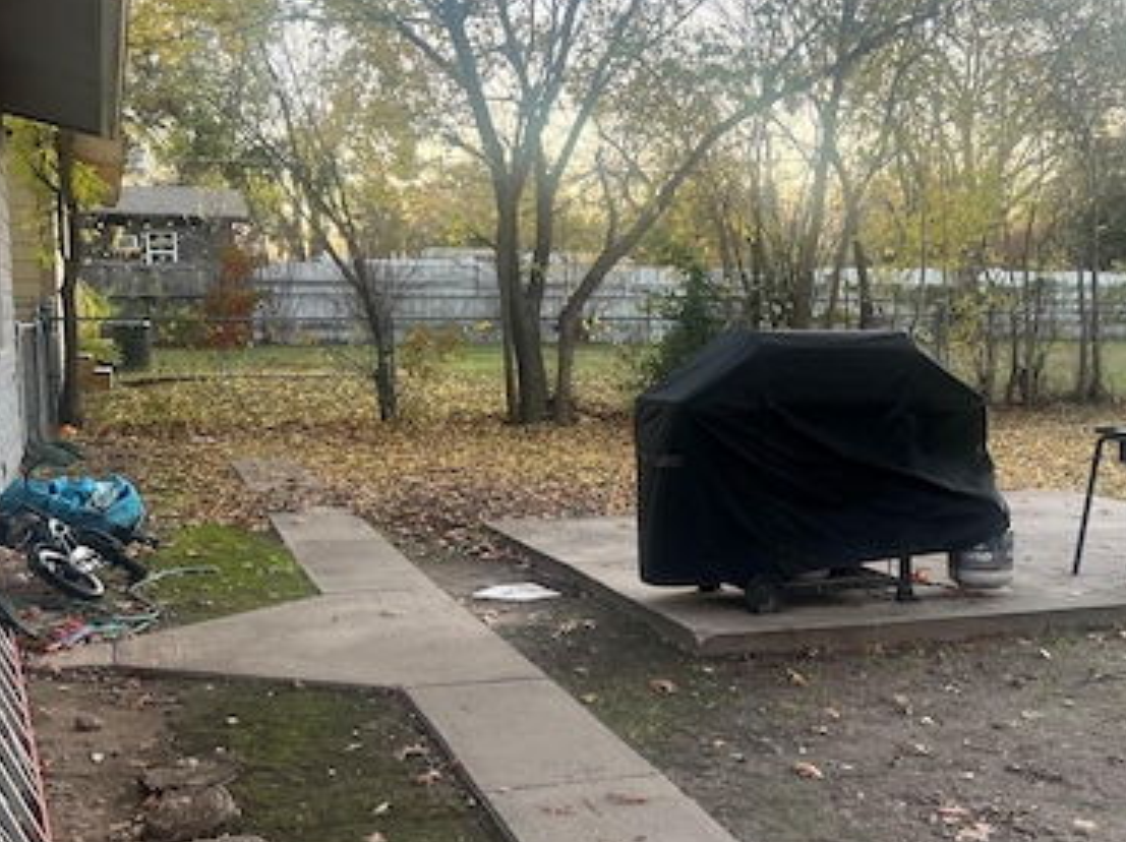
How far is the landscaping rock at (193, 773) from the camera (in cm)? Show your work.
Endpoints: (138, 781), (235, 767)
Actual size ~ 36.0 cm
Size in pixels = sqrt((235 - 138)**2 + (781 - 767)**2) = 98 px
Focal length ~ 1370 px
Distance from the camera = focal length * actual size / size in pixels = 1370 * 36.0 / 98 = 503.3 cm
